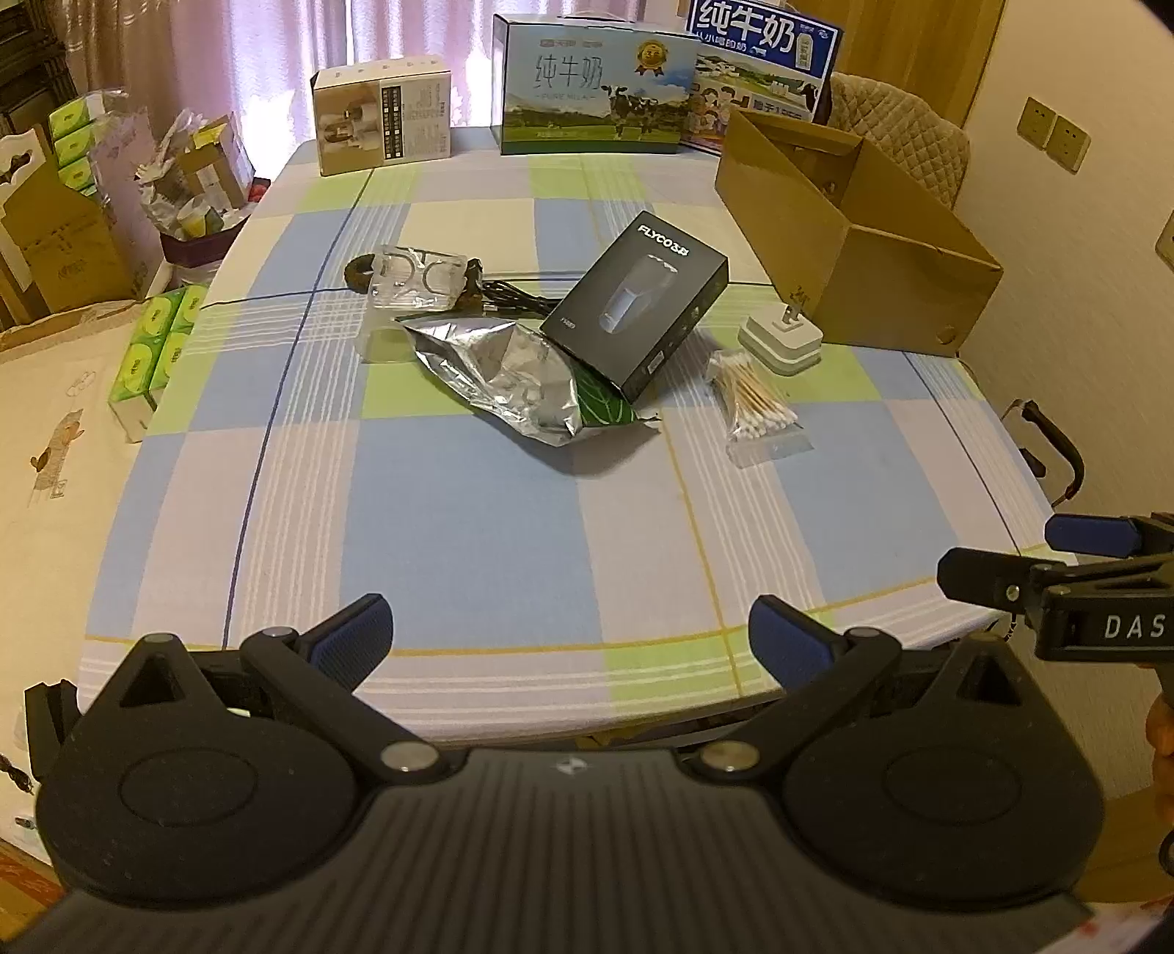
Judging by the image, how wide do you think the crumpled silver foil bag is? In centimeters, please. Number only. 6.3
Which is the more distant of the small beige carton and the table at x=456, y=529? small beige carton
What's the 3D distance the crumpled silver foil bag at x=507, y=382 to the small beige carton at x=382, y=118? In centimeters, please. Number only. 50.0
How far is the black shaver box from me, looking through this camera? In centimeters, please. Number only. 37.4
